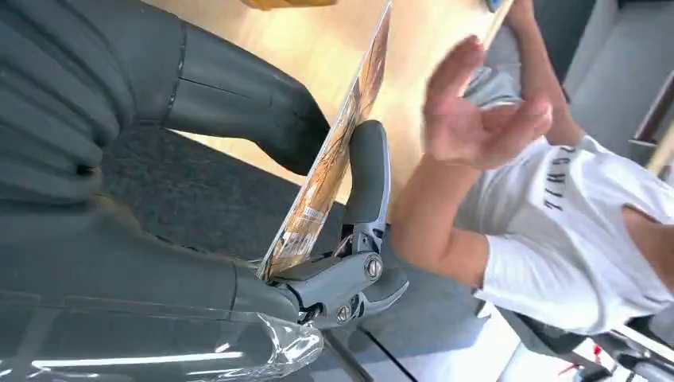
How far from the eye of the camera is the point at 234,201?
125.3 centimetres

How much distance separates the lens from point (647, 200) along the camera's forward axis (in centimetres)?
65.5

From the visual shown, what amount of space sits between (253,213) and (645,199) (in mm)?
1135

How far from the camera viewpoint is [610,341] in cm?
151.2

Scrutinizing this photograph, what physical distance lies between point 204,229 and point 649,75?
3036 mm

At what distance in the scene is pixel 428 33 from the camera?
46.6 centimetres

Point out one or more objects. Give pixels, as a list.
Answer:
- card (334, 152)

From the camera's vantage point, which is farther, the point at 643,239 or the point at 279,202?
the point at 279,202

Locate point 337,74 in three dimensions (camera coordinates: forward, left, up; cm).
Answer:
(40.1, 0.0, 13.8)

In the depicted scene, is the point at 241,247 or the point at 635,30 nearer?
the point at 241,247

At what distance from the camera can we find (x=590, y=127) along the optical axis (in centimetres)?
252.8

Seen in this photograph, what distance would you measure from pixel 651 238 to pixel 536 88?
1.499ft

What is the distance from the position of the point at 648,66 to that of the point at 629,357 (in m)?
2.07

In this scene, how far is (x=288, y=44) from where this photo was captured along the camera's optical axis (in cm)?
35.0

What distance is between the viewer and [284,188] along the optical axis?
137.1cm

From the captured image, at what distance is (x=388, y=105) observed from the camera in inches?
18.52

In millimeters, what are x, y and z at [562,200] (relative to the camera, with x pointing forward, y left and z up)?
(641, -422, -13)

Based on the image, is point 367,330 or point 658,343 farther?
point 367,330
